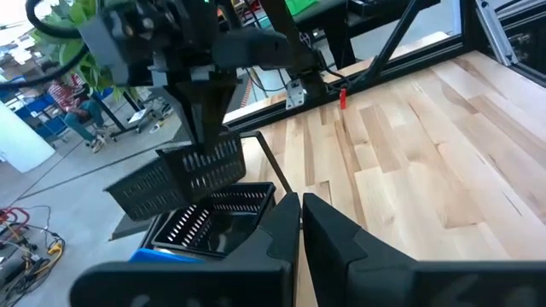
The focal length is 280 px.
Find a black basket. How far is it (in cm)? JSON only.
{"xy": [206, 229], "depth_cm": 45.0}
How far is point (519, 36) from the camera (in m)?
0.587
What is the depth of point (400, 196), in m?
0.399
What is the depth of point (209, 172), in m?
0.284
